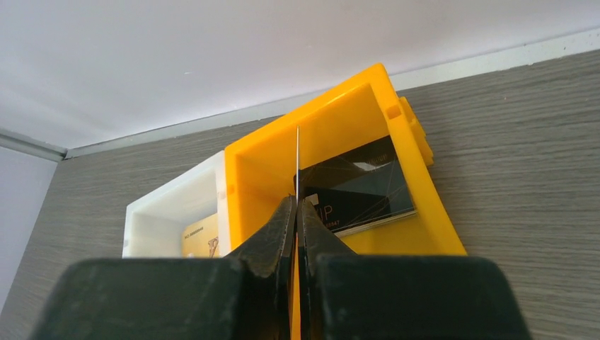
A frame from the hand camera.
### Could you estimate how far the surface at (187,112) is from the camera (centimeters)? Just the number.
39.8

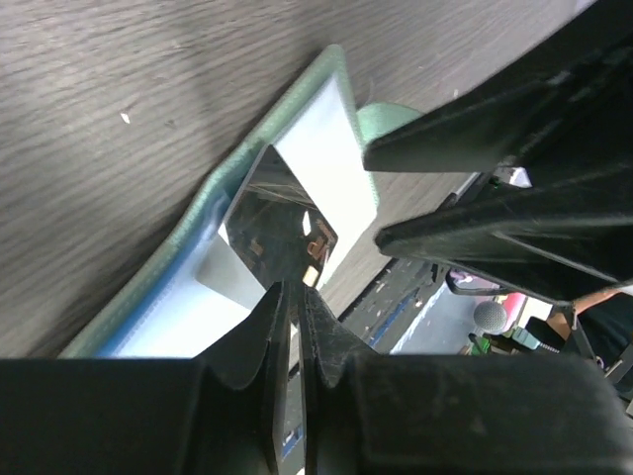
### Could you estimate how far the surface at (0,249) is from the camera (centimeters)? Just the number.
9.8

